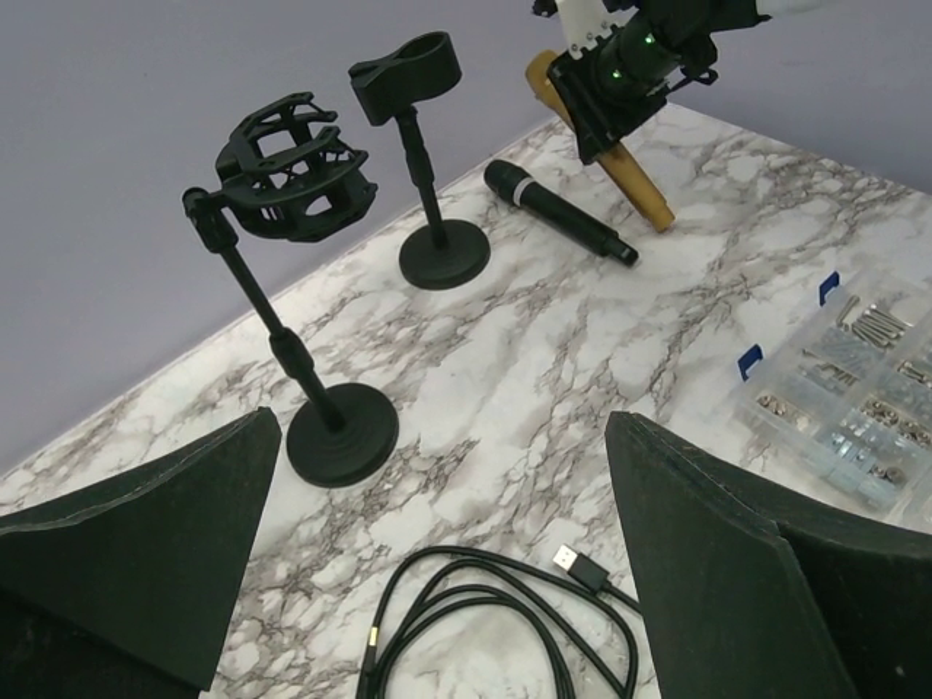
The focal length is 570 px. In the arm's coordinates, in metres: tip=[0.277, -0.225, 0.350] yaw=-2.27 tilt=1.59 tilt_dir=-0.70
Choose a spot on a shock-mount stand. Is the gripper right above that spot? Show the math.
Shock-mount stand: pixel (284, 182)
Where the gripper would land: (537, 688)
Offset right in the picture ≈ -0.111 m
Offset up in the picture ≈ 0.215 m
Picture right, in the arm's axes = (cos(yaw), sin(yaw)) = (cos(-2.27), sin(-2.27)) = (-0.644, -0.765)
Picture up, in the arm's axes = (-sin(yaw), cos(yaw)) = (0.765, -0.644)
Move = offset right × picture right + offset up × picture up = -0.111 × (-0.644, -0.765) + 0.215 × (0.765, -0.644) = (0.236, -0.054) m
Target = tip + move = (0.277, -0.225) + (0.236, -0.054) = (0.513, -0.279) m
Length of the move = √(0.236² + (-0.054)²) = 0.242 m
Lined up (within 0.02 m)? 0.242 ≥ 0.02, so no
